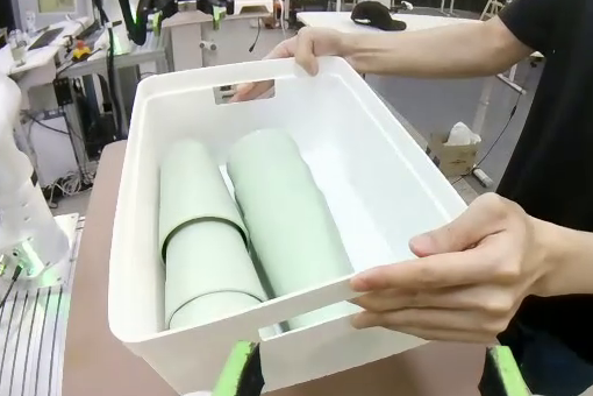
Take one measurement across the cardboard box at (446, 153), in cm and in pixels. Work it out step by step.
Physical size ≈ 32.0 cm
Edges: (428, 146), (473, 165)
Apparent size = √((473 − 428)² + (165 − 146)²) = 49 px
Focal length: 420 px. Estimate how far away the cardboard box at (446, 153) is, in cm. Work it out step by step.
Depth = focal length × physical size / apparent size = 420 × 32.0 / 49 = 274.3 cm
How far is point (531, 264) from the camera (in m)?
0.249
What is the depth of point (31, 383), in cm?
56.7
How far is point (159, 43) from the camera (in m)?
2.019
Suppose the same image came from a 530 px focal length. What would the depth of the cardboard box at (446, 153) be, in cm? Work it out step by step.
Depth = focal length × physical size / apparent size = 530 × 32.0 / 49 = 346.1 cm
